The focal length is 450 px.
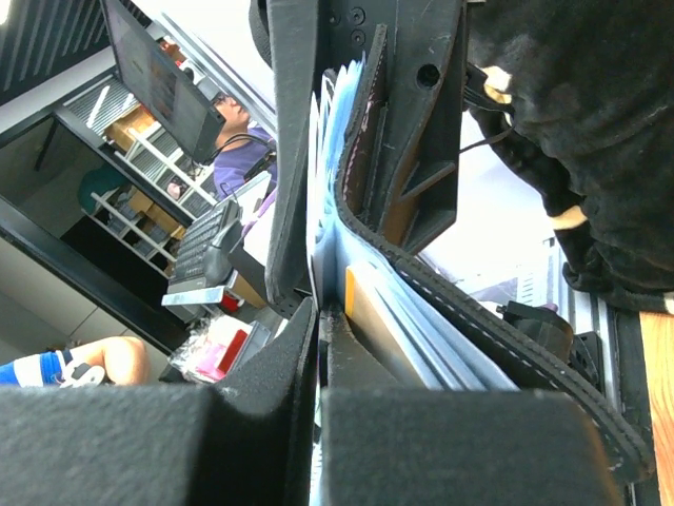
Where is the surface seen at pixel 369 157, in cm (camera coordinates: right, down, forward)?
(1.1, -3.1, 14.8)

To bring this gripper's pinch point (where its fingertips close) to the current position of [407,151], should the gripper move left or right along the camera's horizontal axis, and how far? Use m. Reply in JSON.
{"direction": "right", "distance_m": 0.028}

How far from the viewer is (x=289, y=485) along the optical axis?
69mm

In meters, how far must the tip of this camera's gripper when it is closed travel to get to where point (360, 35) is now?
0.098

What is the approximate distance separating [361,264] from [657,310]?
52.0 cm

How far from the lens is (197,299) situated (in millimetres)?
687

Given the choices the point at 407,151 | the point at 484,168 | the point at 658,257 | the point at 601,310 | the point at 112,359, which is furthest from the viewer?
the point at 112,359

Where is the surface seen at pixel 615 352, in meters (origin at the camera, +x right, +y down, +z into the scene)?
(0.320, 0.114, 0.514)

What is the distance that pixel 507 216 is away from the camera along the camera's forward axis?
2.376 ft

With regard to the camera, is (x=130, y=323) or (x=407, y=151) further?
(x=130, y=323)

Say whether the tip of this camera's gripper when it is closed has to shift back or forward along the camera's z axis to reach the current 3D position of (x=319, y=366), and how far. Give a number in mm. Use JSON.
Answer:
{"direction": "back", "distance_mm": 47}

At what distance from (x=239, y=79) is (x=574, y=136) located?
1.615ft

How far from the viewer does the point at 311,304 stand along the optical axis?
0.446 ft

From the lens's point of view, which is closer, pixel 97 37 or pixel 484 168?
pixel 484 168

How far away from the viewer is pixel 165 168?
428.6 cm

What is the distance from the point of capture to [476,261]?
0.810 meters

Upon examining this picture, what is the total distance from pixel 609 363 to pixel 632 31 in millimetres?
353

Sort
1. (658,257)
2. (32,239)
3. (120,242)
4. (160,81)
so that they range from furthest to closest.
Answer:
(120,242)
(32,239)
(160,81)
(658,257)

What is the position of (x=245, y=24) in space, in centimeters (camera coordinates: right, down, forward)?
(-12.9, -32.4, 63.8)

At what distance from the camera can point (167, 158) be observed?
4.188m

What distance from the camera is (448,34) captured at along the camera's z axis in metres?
0.149

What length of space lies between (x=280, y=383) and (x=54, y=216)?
4.844 metres

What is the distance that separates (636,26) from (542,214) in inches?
16.21

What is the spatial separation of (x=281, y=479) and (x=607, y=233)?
52.5 centimetres

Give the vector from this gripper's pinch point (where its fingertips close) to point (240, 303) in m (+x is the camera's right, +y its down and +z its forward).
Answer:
(-1.017, 0.511, 4.671)

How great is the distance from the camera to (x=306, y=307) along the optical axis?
0.133 metres

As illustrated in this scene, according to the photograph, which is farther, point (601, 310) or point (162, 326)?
point (162, 326)
